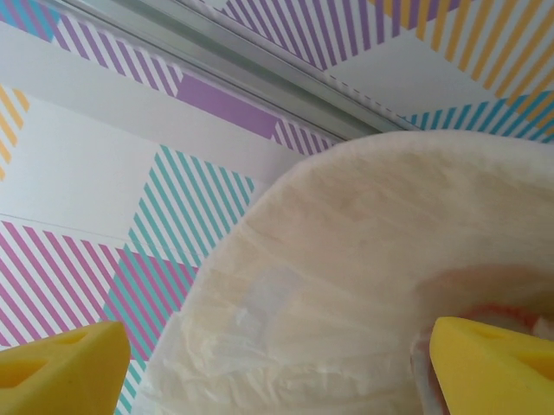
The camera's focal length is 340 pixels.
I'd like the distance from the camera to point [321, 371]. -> Estimated at 22.1 centimetres.
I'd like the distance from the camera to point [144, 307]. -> Estimated at 27.9 centimetres.
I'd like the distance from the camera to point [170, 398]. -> Estimated at 19.2 centimetres.
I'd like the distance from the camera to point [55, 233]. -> Estimated at 24.6 centimetres.
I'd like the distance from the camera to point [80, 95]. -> Estimated at 24.1 centimetres.
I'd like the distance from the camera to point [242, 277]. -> Estimated at 18.8 centimetres.
